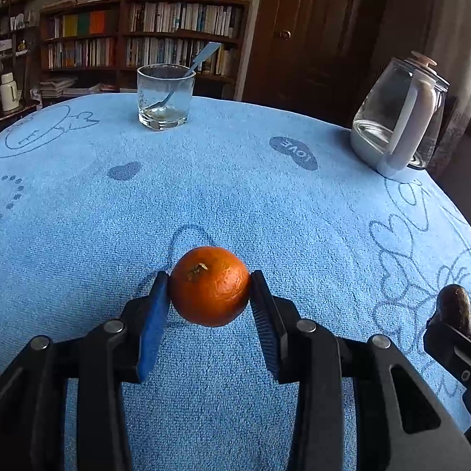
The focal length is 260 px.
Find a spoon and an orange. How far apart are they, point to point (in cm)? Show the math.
Spoon: pixel (211, 47), depth ≈ 23.7 cm
Orange: pixel (208, 282), depth ≈ 10.6 cm
Offset across the image ≈ 20.9 cm
Depth offset = 23.7 − 10.6 = 13.1 cm
Distance = √(offset across the image² + depth offset²) = √(20.9² + 13.1²) = 24.7 cm
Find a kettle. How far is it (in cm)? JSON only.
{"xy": [398, 137], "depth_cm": 25.7}
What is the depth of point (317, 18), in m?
1.215
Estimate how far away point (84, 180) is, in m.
0.217
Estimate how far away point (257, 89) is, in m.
1.637
